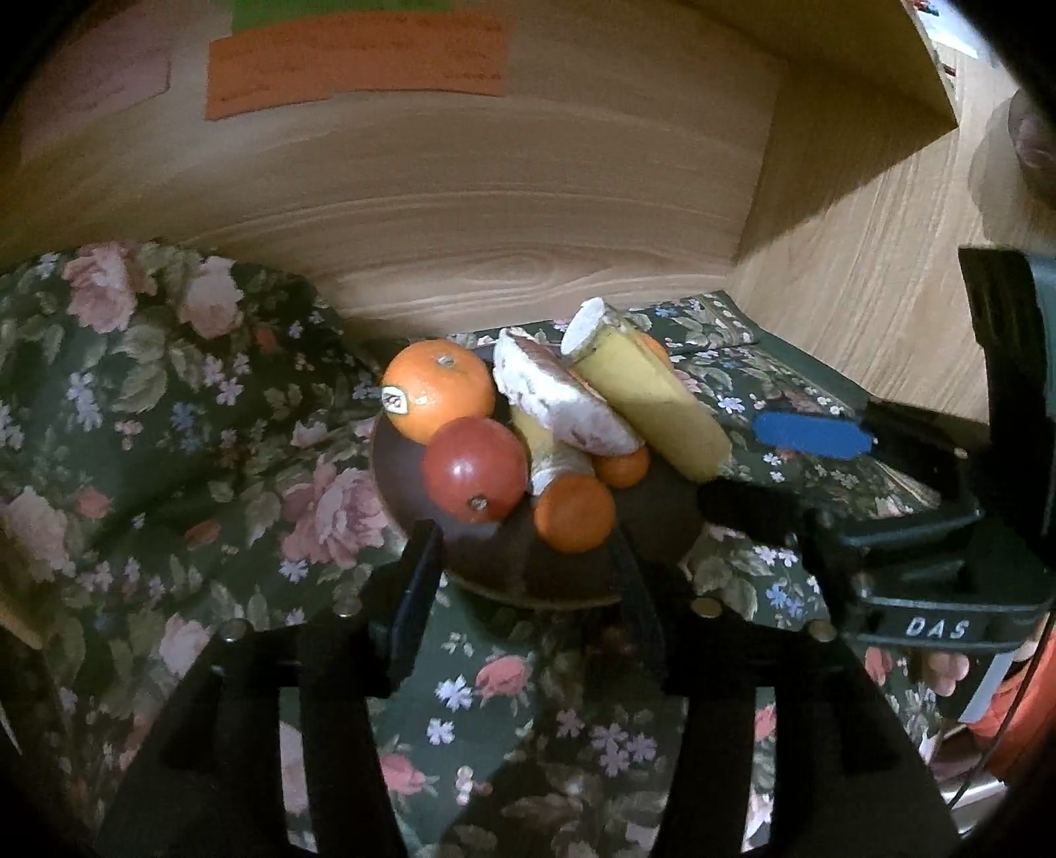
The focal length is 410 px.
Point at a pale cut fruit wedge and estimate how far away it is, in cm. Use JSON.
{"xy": [561, 403], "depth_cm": 18.7}
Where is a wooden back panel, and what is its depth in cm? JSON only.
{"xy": [462, 198], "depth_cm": 26.5}
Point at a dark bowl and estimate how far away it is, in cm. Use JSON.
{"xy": [410, 489], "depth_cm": 19.5}
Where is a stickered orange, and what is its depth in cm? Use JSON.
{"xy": [439, 390], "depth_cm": 19.8}
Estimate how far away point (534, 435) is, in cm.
20.5
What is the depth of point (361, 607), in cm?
7.6
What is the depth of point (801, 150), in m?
0.282
